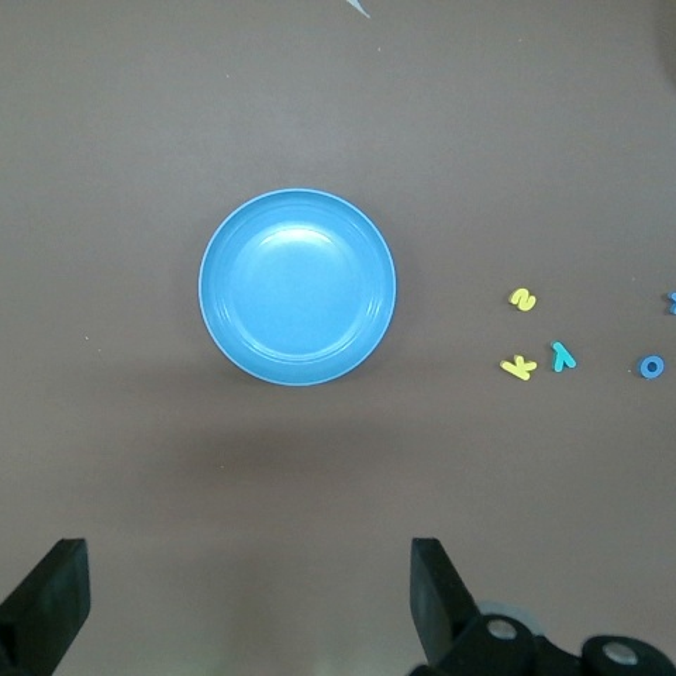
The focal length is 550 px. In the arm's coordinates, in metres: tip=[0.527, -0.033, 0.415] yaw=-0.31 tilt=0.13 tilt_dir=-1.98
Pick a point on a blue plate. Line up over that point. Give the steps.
Blue plate: at (299, 266)
Going straight down, the gripper lands at: (280, 319)
Error right in the picture: about 0.020 m
Error up in the picture: about 0.054 m
Picture right, in the arm's axes = (cos(yaw), sin(yaw)) = (cos(-0.31), sin(-0.31)) = (0.952, -0.305)
Picture up, in the arm's axes = (-sin(yaw), cos(yaw)) = (0.305, 0.952)
Move = error right * picture right + error up * picture up = 0.020 * (0.952, -0.305) + 0.054 * (0.305, 0.952) = (0.036, 0.045) m
Target = tip + move = (0.527, -0.033) + (0.036, 0.045) = (0.563, 0.012) m
Length of the move = sqrt(0.036^2 + 0.045^2) = 0.058 m
Already lined up (within 0.02 m)? 0.058 >= 0.02, so no
